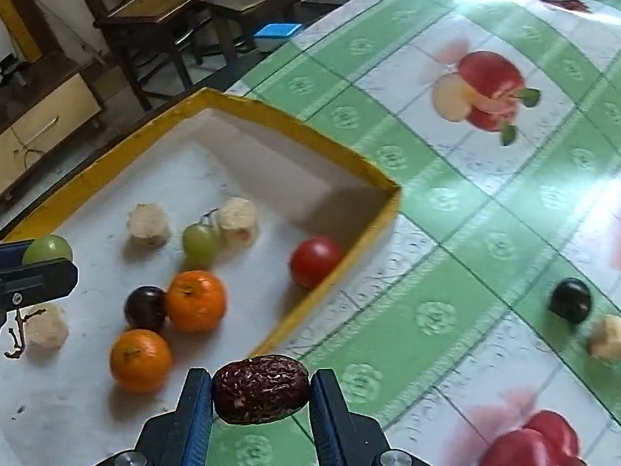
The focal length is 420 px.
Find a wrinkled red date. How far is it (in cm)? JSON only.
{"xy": [261, 390], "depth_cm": 11.6}
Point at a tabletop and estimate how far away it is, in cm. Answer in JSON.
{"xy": [486, 230], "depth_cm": 24.0}
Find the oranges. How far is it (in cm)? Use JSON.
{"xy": [196, 301], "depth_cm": 22.7}
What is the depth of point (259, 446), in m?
0.209
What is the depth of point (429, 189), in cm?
26.5
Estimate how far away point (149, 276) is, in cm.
27.3
